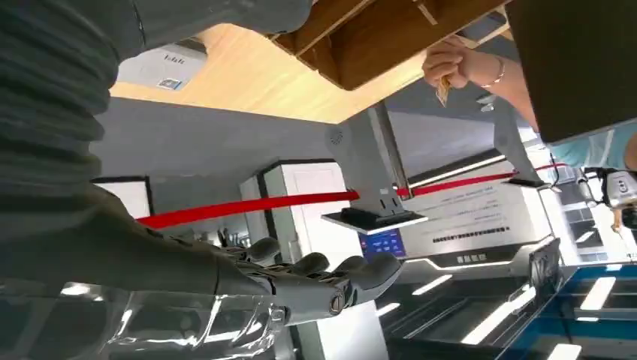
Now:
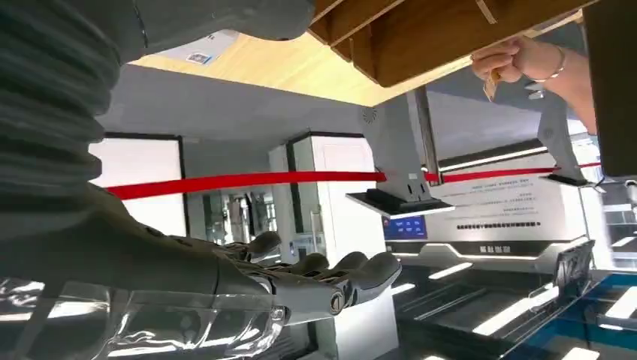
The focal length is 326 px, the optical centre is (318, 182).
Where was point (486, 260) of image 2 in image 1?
[464, 270]
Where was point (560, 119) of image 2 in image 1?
[511, 126]
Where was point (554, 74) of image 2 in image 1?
[497, 79]
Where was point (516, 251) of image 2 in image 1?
[491, 258]
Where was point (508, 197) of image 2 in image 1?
[477, 206]
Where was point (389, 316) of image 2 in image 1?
[378, 338]
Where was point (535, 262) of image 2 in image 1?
[510, 265]
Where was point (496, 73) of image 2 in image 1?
[445, 79]
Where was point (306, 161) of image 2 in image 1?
[278, 189]
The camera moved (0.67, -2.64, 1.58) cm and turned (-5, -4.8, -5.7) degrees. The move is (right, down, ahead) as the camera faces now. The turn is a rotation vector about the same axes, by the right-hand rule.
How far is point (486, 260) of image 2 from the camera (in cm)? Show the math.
Match in image 1: (464, 270)
Lens distortion: small
Without the rotation = (464, 270) rotated by (5, 4.8, 5.7) degrees = (486, 259)
Shift in y = 259 − 260 = -1 px, too small to triangulate
Depth by eye ≈ 692.9 cm
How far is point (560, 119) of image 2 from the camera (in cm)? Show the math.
Match in image 1: (511, 126)
Lens distortion: small
Without the rotation = (511, 126) rotated by (5, 4.8, 5.7) degrees = (560, 115)
Shift in y = 115 − 119 = -4 px, too small to triangulate
Depth by eye ≈ 295.3 cm
